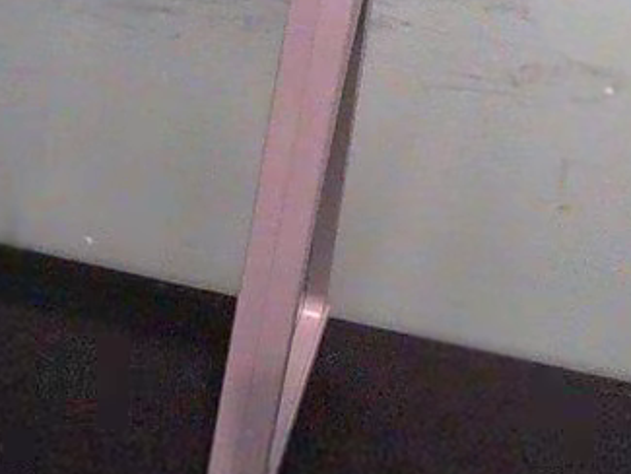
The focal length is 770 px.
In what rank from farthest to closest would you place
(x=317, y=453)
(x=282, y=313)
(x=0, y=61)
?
(x=0, y=61)
(x=317, y=453)
(x=282, y=313)

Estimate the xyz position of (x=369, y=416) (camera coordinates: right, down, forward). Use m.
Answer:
(0.026, 0.086, 0.362)

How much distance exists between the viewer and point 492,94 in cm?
38.6

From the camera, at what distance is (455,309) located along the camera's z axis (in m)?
0.436

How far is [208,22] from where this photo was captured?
15.56 inches

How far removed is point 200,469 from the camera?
1.027 feet

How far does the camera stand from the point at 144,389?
35.5 cm

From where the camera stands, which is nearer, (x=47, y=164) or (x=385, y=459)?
(x=385, y=459)

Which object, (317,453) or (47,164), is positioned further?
(47,164)

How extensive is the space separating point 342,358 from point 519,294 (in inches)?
4.17

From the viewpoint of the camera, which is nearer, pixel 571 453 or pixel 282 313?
pixel 282 313

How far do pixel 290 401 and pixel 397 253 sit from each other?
0.121 metres

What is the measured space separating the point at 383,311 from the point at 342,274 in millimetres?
33

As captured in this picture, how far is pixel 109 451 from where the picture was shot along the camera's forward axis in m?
0.314

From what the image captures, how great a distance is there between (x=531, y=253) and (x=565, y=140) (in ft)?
0.207

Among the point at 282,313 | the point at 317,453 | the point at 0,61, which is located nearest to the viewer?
the point at 282,313

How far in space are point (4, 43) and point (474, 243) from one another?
0.279 meters

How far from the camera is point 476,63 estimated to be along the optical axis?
38.2cm

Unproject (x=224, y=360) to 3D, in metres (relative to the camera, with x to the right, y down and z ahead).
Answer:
(-0.047, 0.063, 0.387)

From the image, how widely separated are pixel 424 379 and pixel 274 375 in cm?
14.7

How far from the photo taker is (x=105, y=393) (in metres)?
0.347

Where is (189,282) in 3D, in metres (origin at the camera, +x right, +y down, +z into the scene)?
(-0.076, 0.028, 0.459)

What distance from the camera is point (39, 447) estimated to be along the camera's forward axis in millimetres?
308
